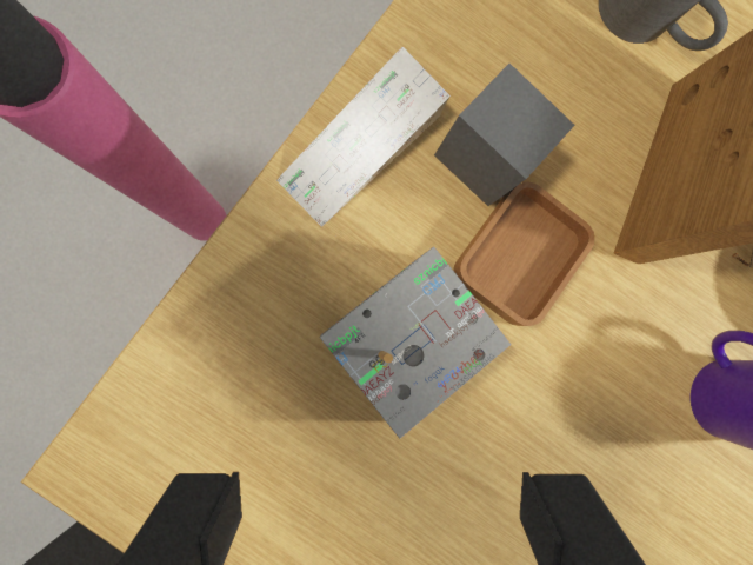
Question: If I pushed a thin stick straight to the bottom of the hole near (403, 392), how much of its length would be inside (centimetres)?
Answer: 0.4

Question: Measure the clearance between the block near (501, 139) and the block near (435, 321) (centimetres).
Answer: 8.1

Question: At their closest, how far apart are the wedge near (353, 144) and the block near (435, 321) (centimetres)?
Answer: 7.6

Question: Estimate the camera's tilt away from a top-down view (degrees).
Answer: 7

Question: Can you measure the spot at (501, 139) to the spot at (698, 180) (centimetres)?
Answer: 16.0

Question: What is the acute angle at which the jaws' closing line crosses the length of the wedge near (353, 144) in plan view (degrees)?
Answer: 44

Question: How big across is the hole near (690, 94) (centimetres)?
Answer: 2.0

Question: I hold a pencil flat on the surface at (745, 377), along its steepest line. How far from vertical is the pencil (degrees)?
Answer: 2

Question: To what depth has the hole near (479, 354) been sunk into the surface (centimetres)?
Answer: 0.7

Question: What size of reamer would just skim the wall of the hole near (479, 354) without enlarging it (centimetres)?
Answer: 0.9

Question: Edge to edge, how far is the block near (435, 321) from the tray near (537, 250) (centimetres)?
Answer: 1.3

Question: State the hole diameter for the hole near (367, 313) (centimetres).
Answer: 0.7

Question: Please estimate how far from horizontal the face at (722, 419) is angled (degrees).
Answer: 87

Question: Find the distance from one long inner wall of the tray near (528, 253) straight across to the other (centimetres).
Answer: 7.8

